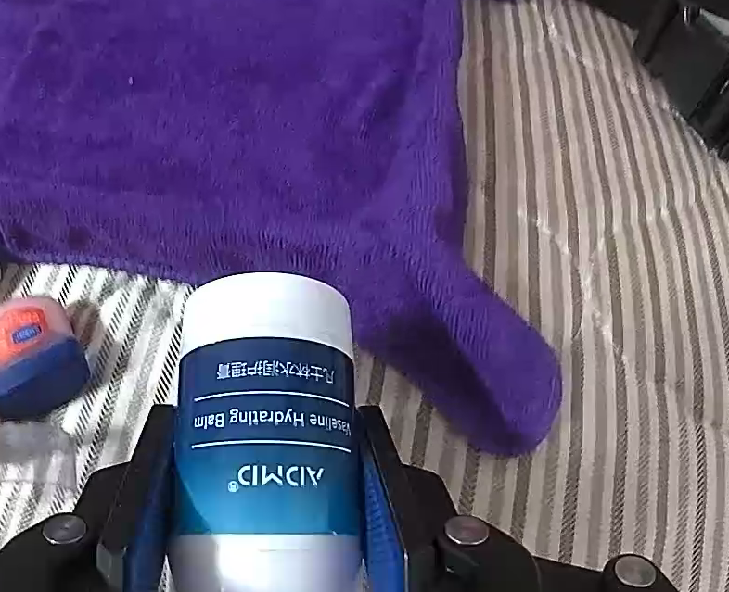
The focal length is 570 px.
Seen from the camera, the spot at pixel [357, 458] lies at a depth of 0.102 m.
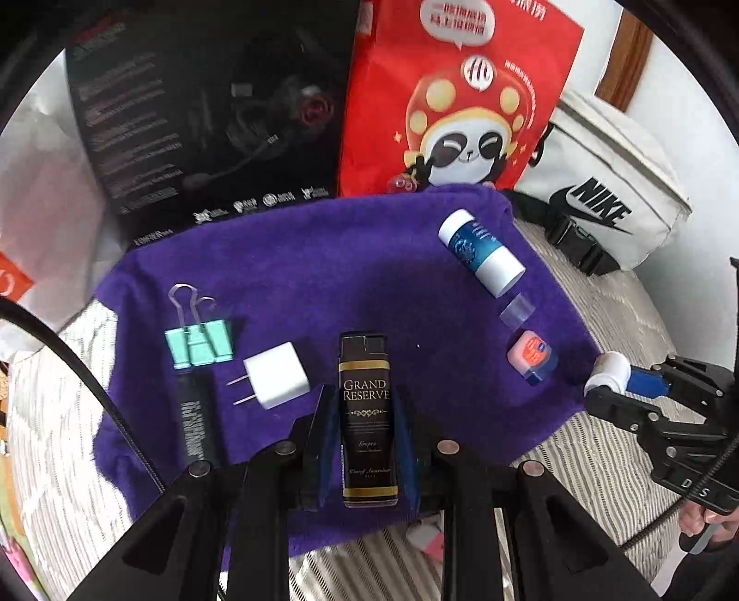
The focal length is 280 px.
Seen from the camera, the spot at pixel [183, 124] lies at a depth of 0.131 m.
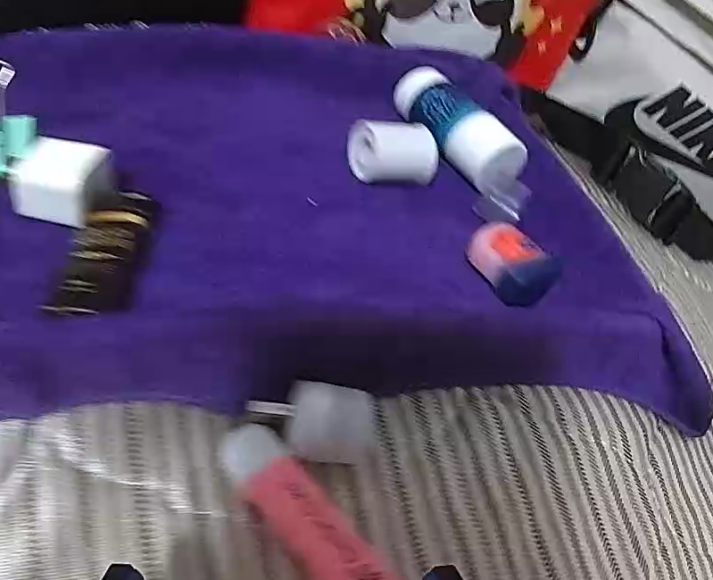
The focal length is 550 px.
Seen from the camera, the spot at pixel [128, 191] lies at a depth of 0.194 m.
